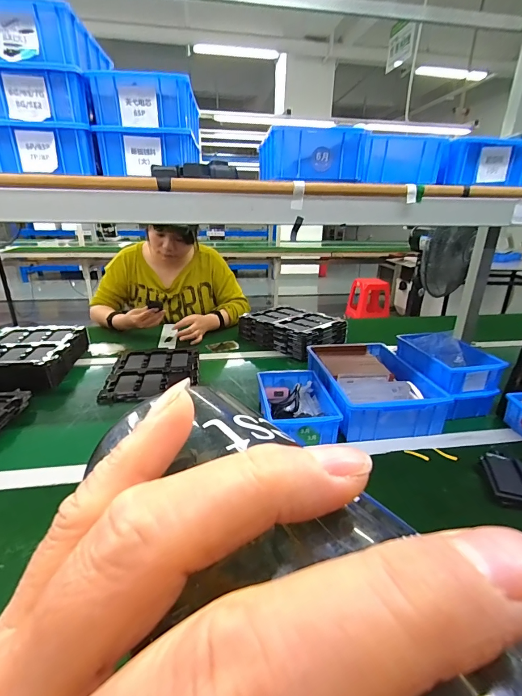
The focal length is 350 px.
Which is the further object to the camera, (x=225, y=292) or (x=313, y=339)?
(x=225, y=292)

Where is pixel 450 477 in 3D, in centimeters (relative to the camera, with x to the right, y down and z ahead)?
(31.2, 21.3, 58.2)

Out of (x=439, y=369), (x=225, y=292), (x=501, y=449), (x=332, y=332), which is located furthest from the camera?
(x=225, y=292)

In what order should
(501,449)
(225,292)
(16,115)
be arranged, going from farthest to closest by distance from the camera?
(225,292), (501,449), (16,115)

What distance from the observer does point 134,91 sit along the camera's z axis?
467mm

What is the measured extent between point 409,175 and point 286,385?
1.560 ft

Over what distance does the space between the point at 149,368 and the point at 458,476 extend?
729 millimetres

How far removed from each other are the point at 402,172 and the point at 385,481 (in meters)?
0.480

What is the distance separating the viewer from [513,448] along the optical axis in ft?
2.203

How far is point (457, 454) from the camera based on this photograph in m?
0.645

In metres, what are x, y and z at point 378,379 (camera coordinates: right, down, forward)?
(0.250, 0.067, 0.752)

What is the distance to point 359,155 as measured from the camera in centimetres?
48.4

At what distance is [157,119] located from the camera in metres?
0.479

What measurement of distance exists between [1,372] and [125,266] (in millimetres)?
586

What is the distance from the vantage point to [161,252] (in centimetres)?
118.6

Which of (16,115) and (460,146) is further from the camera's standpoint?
(460,146)

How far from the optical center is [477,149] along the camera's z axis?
0.521m

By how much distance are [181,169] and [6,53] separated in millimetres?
237

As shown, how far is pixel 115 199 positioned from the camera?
467 millimetres

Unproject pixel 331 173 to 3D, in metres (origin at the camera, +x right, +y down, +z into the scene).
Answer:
(0.096, -0.239, 0.484)

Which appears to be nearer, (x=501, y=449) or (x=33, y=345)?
(x=501, y=449)

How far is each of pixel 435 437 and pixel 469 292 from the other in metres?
0.724

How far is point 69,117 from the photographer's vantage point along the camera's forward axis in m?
0.456
